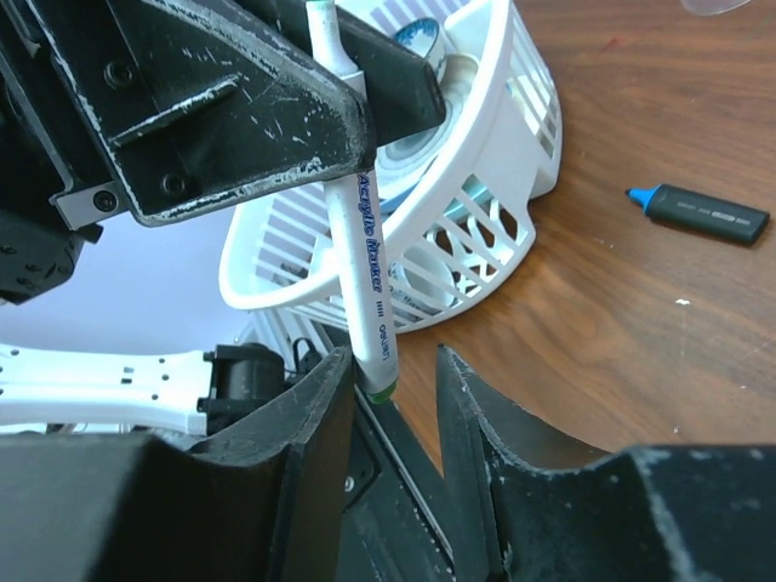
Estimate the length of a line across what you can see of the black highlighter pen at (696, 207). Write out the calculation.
Actual span ≈ 2.6 cm
Endpoints: (691, 228), (700, 193)
Apparent span = sqrt((700 - 691)^2 + (228 - 193)^2) = 36 px
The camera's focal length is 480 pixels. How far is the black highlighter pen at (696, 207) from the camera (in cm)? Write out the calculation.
Distance from the camera = focal length * actual span / apparent span = 480 * 2.6 / 36 = 34.7 cm
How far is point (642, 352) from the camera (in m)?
0.333
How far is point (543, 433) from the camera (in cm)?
8.1
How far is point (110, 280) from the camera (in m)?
0.633
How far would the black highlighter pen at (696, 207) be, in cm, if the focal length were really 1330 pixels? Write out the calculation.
Distance from the camera = focal length * actual span / apparent span = 1330 * 2.6 / 36 = 96.1 cm
